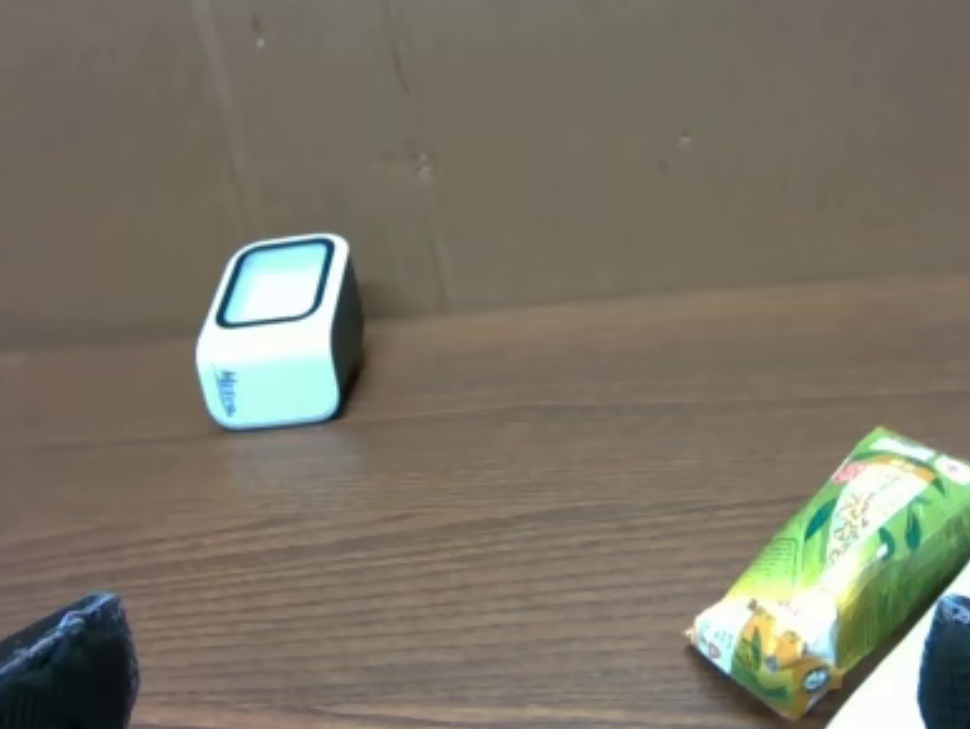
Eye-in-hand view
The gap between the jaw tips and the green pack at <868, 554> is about 23.0 cm.
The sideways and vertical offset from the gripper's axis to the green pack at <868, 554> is 12.0 cm right and 11.6 cm down.
